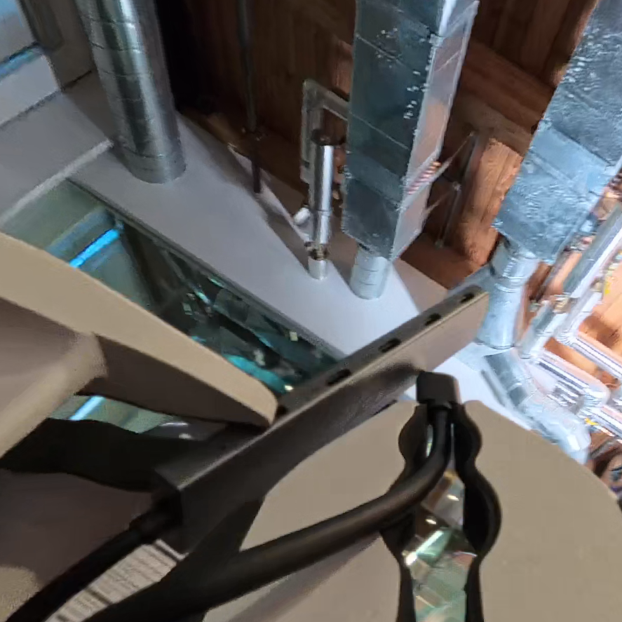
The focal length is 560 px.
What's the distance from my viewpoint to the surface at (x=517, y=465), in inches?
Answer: about 3.7 in
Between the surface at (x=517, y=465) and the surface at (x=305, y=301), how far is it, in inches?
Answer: about 129.4 in
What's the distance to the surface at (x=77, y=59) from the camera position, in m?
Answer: about 3.945 m
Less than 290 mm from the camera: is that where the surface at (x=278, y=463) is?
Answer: yes
